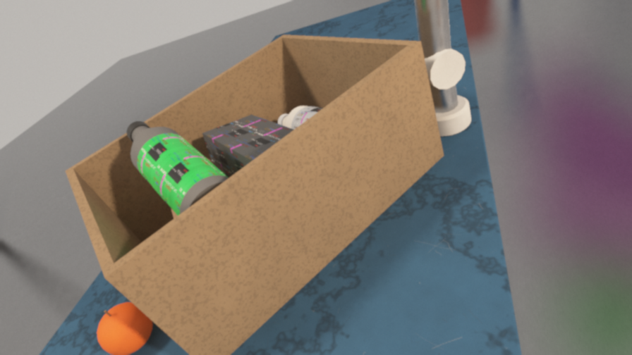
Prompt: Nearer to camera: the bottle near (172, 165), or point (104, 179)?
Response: bottle near (172, 165)

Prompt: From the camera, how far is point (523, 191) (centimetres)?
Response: 128.2

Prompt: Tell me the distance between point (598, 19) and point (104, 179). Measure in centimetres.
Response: 233.6

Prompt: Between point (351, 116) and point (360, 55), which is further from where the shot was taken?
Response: point (360, 55)

